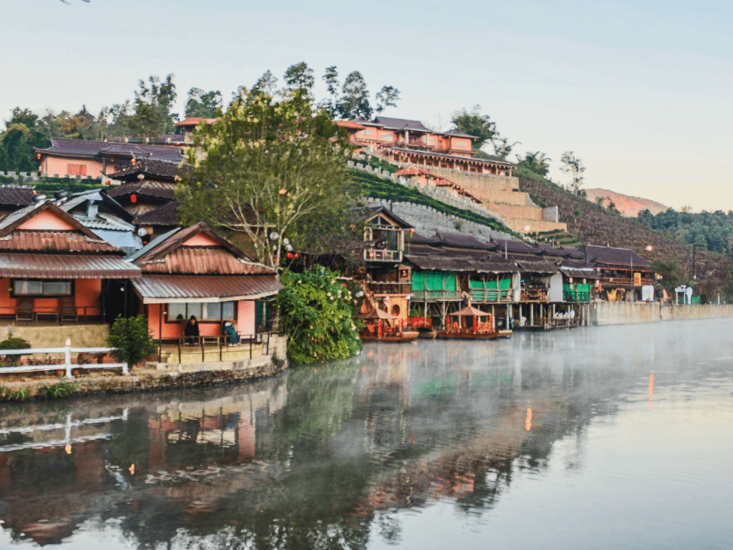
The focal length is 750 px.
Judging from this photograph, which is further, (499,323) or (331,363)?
(499,323)

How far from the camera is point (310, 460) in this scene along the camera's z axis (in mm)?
17344

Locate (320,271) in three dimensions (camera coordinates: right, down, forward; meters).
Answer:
(-2.31, -0.19, 37.56)

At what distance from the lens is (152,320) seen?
2928cm

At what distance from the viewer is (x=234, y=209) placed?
38.2 meters

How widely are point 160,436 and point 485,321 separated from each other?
46346 millimetres

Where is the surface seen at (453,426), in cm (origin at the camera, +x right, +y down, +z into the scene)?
(253, 439, 2170)

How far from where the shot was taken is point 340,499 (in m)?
14.4

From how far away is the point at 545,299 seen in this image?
6888cm

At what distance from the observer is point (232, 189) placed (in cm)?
3503

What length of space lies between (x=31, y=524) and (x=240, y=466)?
194 inches

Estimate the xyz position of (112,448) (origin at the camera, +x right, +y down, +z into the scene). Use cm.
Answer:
(-620, 422, 1823)

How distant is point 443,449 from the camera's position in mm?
18578

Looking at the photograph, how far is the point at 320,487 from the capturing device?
598 inches

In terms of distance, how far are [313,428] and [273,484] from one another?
5.88 m

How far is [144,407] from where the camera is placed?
23203 mm

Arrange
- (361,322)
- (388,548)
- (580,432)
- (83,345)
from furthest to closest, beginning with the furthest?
(361,322), (83,345), (580,432), (388,548)

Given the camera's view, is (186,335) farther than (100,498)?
Yes

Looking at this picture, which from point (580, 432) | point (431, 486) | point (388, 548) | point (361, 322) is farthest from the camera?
point (361, 322)

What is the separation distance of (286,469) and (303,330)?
18.0 meters

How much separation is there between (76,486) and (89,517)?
6.74 ft

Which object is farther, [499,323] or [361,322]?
[499,323]

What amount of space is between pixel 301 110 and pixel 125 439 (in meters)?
20.3
